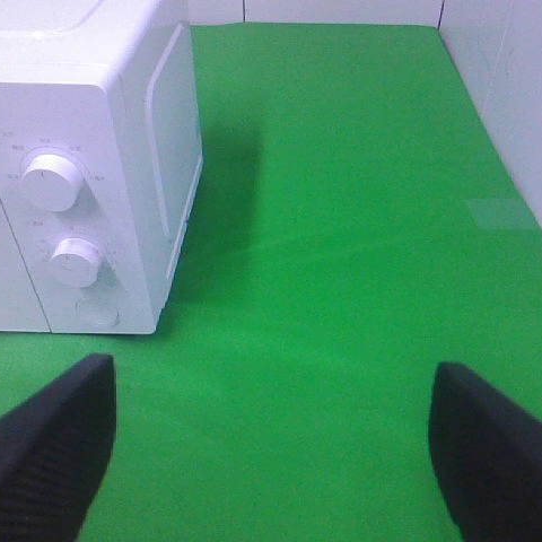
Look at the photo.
The side of the gripper that the microwave at pixel (42, 171) is on is the left.
The fingertips would come level with the microwave at pixel (42, 171) after a forward move of eleven inches.
